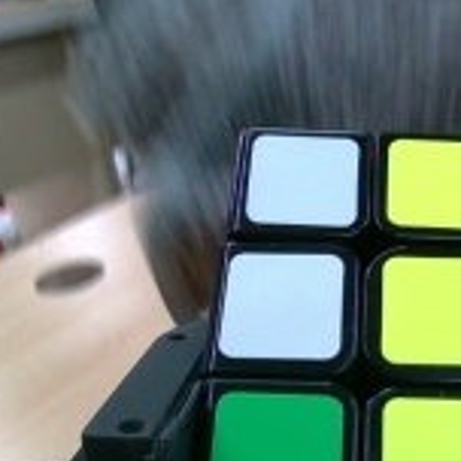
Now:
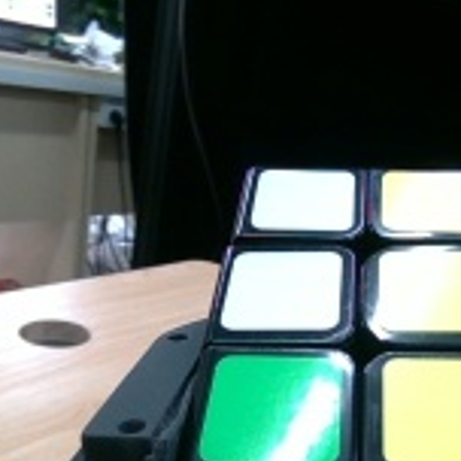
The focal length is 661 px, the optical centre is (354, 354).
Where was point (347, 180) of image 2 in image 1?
moved
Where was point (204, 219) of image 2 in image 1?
hidden
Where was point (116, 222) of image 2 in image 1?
hidden
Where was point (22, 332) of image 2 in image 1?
[38, 285]
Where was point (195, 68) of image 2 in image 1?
out of view
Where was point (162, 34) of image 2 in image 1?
out of view
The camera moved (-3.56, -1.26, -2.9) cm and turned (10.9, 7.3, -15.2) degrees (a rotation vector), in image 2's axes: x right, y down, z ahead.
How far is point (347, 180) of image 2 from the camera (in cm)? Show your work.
Match in image 1: it moved, so can't triangulate
Depth ~ 12.2 cm
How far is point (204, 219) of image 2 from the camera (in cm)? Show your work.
Match in image 1: hidden, so can't triangulate
Depth ~ 157.3 cm
